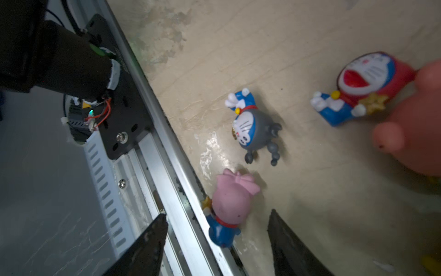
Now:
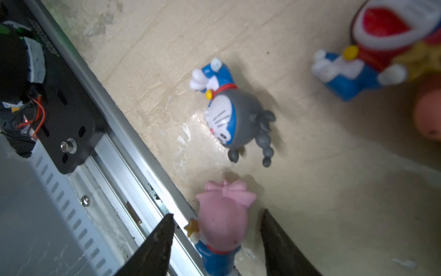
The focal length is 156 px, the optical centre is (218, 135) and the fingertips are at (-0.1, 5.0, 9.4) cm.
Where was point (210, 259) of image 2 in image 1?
[216, 229]
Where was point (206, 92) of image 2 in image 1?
[235, 109]
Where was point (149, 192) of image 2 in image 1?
[175, 184]
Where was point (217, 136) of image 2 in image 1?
[240, 139]
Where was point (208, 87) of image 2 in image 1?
[237, 106]
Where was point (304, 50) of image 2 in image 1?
[308, 90]
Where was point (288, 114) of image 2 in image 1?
[293, 133]
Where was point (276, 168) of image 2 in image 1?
[280, 173]
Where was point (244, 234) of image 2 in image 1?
[247, 213]
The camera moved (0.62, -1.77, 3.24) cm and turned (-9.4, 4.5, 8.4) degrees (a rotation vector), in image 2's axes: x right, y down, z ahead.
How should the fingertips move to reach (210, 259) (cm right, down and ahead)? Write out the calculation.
In image 1: (216, 229)
Lens distortion: small
Without the rotation = (216, 229) rotated by (9.4, -4.5, -8.4) degrees = (215, 197)
Disparity in y = 197 - 259 = -62 px
Pixels from centre = 197 - 135 = 62 px
Depth = (focal length * move down - pixels from centre * move ahead) / disparity = (156 * (-1.77) - 62 * 3.24) / (-62) = (-276.12 - 200.88) / (-62) = -477 / (-62) = 7.7 cm
Right of the camera: about -0.4 cm
Down from the camera: about 5.7 cm
Offset = (right, down, depth) - fingertips = (-0.4, 5.7, 7.7) - (-0.1, 5.0, 9.4) = (-0.3, 0.7, -1.7) cm
Would closing now pinch that exact spot? yes
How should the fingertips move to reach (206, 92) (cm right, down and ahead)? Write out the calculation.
In image 1: (235, 109)
Lens distortion: small, but non-square pixels can throw off triangulation
Estimated depth: about 8.3 cm
Right of the camera = (x - centre x) * depth / focal length = (206 - 218) * 8.3 / 156 = -0.6 cm
Down from the camera = (y - centre y) * depth / focal length = (92 - 135) * 8.3 / 156 = -2.3 cm
Offset = (right, down, depth) - fingertips = (-0.6, -2.3, 8.3) - (-0.1, 5.0, 9.4) = (-0.5, -7.3, -1.1) cm
Would closing now pinch that exact spot? no
